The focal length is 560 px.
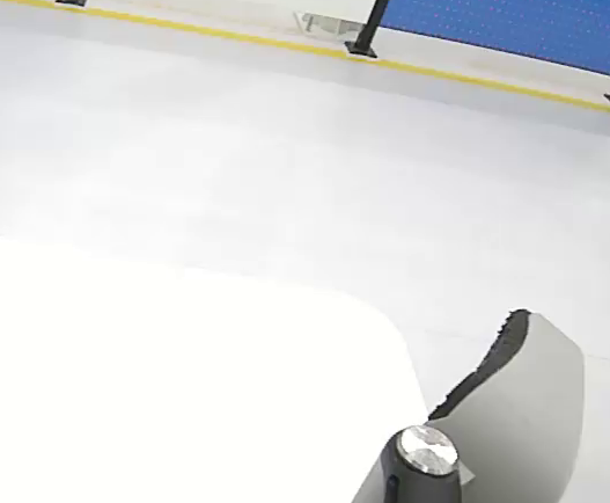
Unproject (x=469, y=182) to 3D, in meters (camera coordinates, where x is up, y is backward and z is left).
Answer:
(0.232, -2.176, -0.550)

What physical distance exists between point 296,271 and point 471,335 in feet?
1.576

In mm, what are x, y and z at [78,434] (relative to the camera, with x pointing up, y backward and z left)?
(-108, -296, 133)

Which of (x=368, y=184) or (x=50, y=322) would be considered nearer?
(x=50, y=322)

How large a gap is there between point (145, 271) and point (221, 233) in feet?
3.736

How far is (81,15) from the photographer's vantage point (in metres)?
2.278

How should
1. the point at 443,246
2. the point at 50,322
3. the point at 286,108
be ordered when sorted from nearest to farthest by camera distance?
the point at 50,322 < the point at 443,246 < the point at 286,108

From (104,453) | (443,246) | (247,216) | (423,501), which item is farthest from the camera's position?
(443,246)

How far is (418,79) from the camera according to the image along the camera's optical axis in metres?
2.776

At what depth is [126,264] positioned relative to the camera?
40.7 centimetres

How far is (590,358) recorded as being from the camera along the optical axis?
1.655 m

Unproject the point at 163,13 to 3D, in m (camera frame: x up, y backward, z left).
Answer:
(1.084, -2.504, 0.659)

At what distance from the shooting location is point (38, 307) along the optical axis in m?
0.351

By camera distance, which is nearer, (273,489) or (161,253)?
(273,489)

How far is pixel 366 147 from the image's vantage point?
7.017ft

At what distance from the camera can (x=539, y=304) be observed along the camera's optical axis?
1763mm

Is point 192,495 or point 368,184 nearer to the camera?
point 192,495

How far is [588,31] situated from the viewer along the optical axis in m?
2.949

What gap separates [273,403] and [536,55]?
3.016m

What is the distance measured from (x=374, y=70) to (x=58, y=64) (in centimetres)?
144.1

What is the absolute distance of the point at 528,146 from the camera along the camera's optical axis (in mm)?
2561

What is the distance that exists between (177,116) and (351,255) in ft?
2.602

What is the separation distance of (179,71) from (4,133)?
81.2 centimetres
